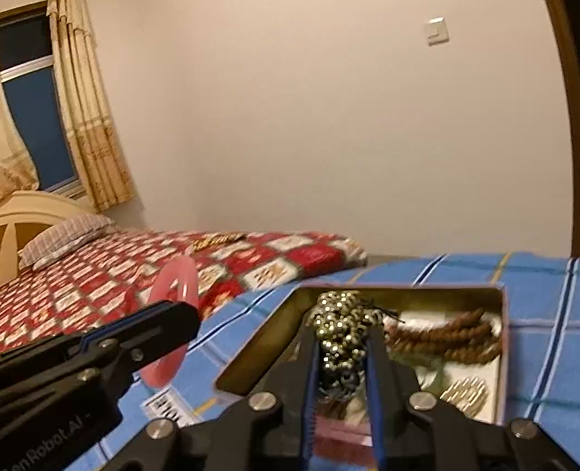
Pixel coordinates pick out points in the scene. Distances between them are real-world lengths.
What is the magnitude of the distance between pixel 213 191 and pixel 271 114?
0.757 metres

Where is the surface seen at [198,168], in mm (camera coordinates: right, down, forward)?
(-618, -448, 2176)

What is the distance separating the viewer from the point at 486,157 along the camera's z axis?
41.89 inches

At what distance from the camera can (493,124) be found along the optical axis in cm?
99.6

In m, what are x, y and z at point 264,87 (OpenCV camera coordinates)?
(-0.144, -0.741, 1.574)

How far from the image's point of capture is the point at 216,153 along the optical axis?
6.570 ft

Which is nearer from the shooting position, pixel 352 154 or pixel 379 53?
pixel 379 53

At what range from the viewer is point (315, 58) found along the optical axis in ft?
4.395

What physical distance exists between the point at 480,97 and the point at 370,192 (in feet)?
2.097

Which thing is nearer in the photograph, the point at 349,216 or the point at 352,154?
the point at 352,154

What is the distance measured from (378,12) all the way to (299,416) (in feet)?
4.619

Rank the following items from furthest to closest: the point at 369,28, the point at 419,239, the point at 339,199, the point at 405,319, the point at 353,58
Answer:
1. the point at 339,199
2. the point at 419,239
3. the point at 353,58
4. the point at 369,28
5. the point at 405,319

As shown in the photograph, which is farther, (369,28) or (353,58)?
(353,58)

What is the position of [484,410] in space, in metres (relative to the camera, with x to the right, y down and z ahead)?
(0.123, 0.114, 0.169)

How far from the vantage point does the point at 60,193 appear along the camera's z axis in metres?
1.816

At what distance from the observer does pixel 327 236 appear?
704 mm

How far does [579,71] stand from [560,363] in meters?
1.118

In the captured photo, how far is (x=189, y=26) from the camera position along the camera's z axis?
1721 mm

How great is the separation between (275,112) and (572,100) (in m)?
1.310

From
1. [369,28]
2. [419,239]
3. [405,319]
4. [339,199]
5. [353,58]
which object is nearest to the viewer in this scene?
[405,319]

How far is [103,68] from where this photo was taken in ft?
6.313

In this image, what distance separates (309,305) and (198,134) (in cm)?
194.2

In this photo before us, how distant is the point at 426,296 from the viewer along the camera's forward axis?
0.880 feet
